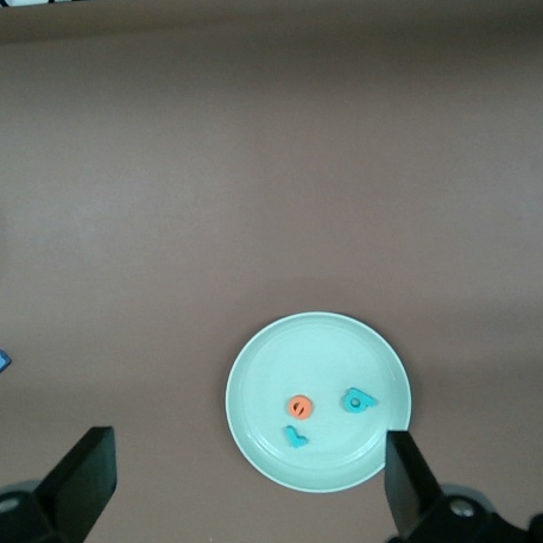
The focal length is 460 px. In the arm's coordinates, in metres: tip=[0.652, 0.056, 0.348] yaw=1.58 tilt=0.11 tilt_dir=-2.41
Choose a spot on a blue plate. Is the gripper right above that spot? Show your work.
Blue plate: at (322, 357)
Going straight down, the gripper lands at: (294, 319)
Gap right in the image ≈ 0.029 m
Gap up in the image ≈ -0.044 m
Image right, in the arm's axes = (cos(yaw), sin(yaw)) = (cos(1.58), sin(1.58)) = (-0.009, 1.000)
Image up, in the arm's axes = (-sin(yaw), cos(yaw)) = (-1.000, -0.009)
Move = gap right × image right + gap up × image up = 0.029 × (-0.009, 1.000) + (-0.044) × (-1.000, -0.009) = (0.044, 0.029) m
Target = tip + move = (0.652, 0.056) + (0.044, 0.029) = (0.696, 0.085) m
Distance to move = √(0.044² + 0.029²) = 0.053 m
Lined up (within 0.02 m)? 0.053 ≥ 0.02, so no
